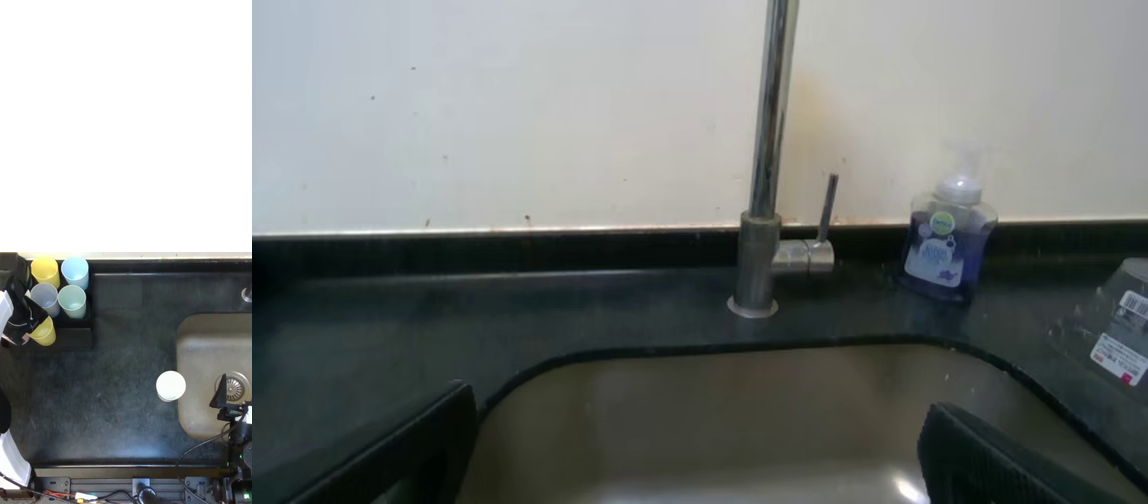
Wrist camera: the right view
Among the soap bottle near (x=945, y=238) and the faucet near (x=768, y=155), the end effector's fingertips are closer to the faucet.
